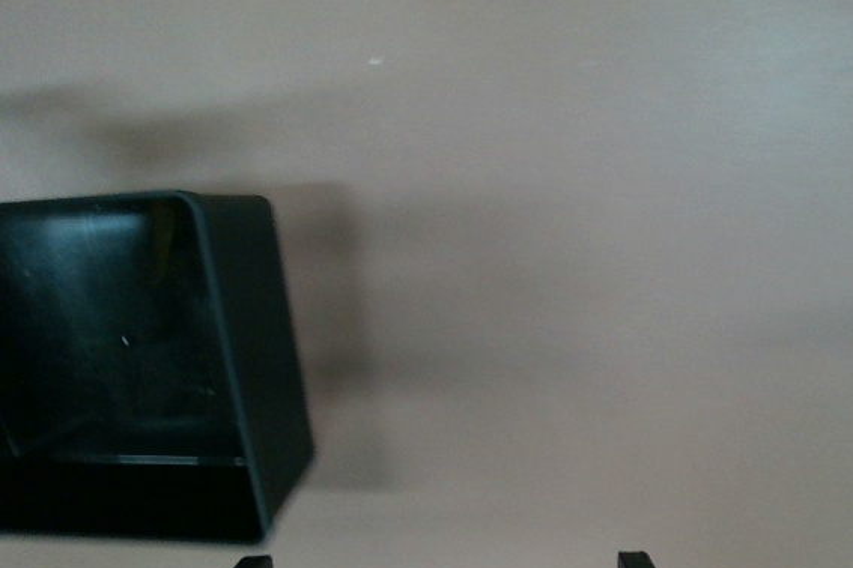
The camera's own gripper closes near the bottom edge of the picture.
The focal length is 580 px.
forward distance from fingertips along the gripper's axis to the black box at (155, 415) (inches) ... 12
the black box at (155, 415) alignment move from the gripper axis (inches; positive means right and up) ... [-10, -1]
